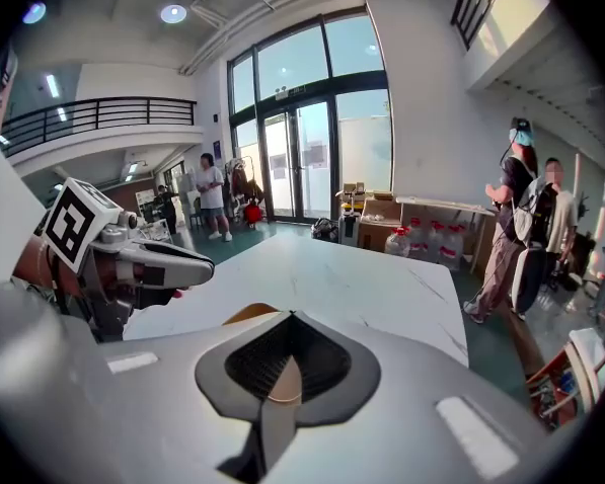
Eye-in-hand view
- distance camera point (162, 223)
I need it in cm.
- I'd say 191.2 cm.
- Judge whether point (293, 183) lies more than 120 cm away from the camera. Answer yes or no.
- yes
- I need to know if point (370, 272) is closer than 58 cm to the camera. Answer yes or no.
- yes
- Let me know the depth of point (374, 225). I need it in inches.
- About 63.9 in from the camera.
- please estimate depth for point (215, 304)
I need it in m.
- Looks like 0.325 m.
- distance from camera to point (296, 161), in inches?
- About 106.6 in from the camera.
